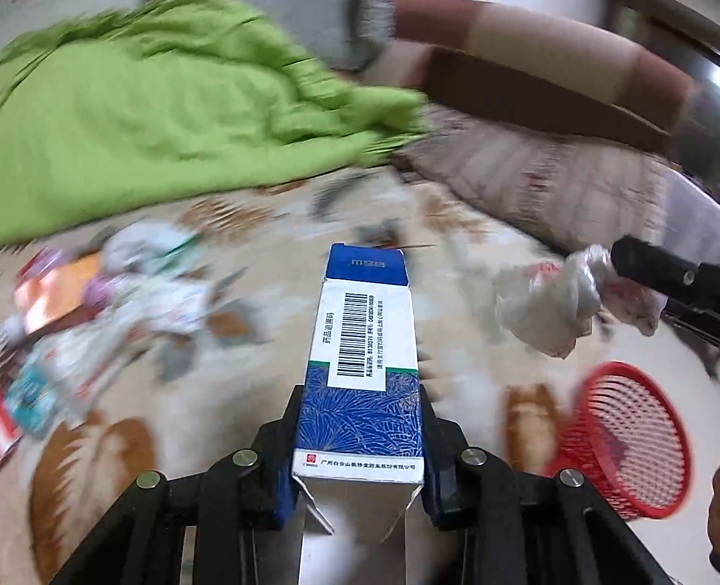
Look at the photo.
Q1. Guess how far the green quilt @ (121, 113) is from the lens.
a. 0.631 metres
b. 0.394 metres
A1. b

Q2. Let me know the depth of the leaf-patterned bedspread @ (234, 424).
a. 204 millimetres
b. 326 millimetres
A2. a

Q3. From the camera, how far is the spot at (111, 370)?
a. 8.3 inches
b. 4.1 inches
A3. a

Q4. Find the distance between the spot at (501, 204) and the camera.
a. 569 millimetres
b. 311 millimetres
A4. a

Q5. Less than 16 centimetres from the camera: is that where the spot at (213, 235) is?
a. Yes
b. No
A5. b

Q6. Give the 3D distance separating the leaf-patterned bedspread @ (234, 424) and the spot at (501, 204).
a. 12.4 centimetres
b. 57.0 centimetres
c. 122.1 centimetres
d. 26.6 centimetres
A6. b

